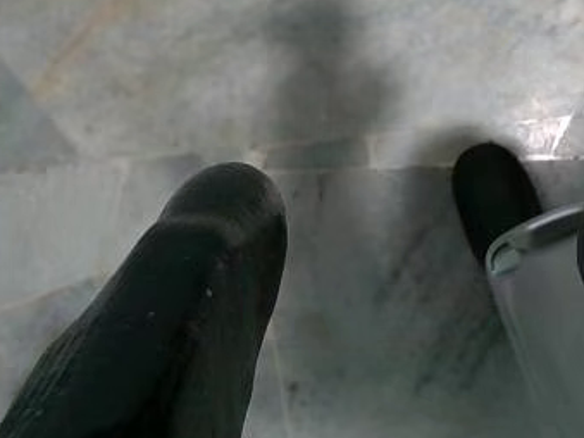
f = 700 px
### Between the surface at (66,349) and the surface at (114,23), which is nearer the lens?
the surface at (66,349)

### the depth at the surface at (30,180)?
74.4 cm

### Not the pixel distance, the real one: how far is the surface at (426,206) from the surface at (257,16)?
23.8 cm

### Kindly provide the distance between the surface at (66,349) and the surface at (462,300).
61.8 cm

### Estimate depth: the surface at (426,206).
65.1 cm

### Estimate, in the real 3D scene, the distance from the surface at (30,180) to the surface at (114,23).
18.0 cm

### What's the camera depth reading for the surface at (126,106)?
70.7 cm

### distance camera the surface at (462,300)
65.5 cm

